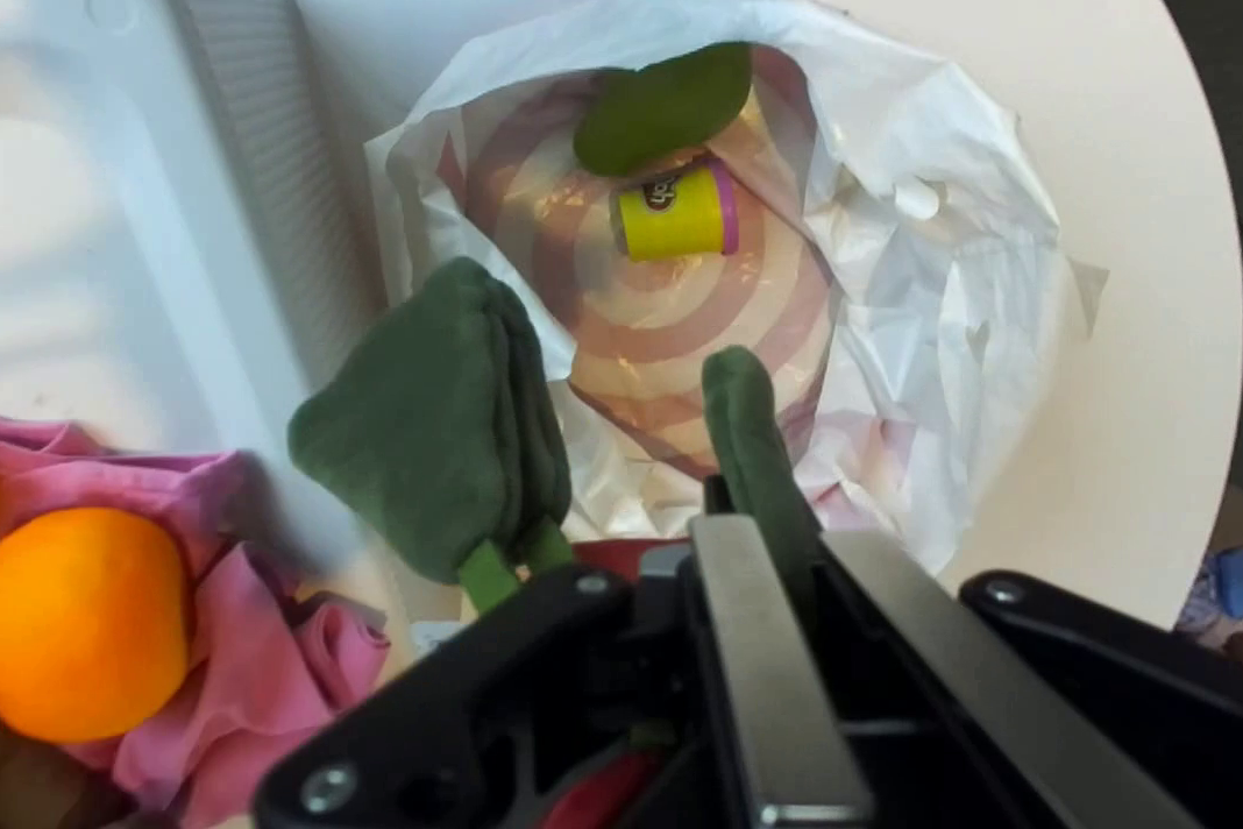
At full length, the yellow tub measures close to 6.2 cm.
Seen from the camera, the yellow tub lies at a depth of 42.3 cm.
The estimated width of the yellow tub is 4.0 cm.
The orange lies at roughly 26.0 cm from the camera.
